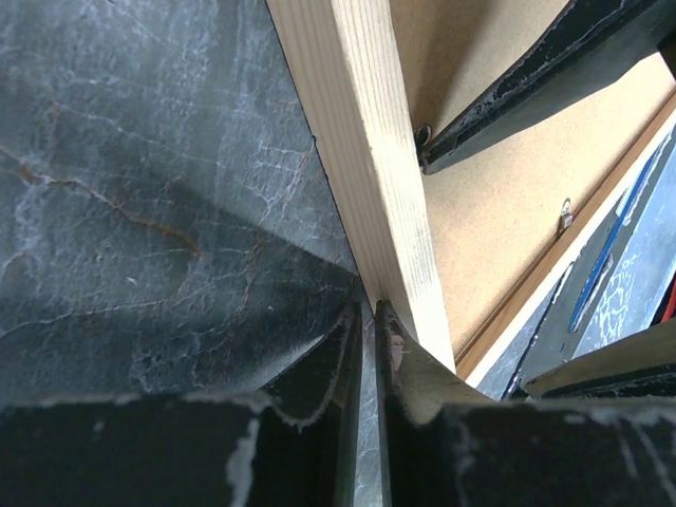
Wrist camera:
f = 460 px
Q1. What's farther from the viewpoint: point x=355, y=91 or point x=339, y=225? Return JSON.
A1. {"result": "point x=339, y=225"}

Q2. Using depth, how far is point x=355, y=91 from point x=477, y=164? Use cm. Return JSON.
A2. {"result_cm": 8}

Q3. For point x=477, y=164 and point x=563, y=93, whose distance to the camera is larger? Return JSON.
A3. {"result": "point x=477, y=164"}

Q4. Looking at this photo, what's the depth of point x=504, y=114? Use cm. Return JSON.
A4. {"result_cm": 11}

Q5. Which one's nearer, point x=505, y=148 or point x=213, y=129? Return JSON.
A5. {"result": "point x=213, y=129"}

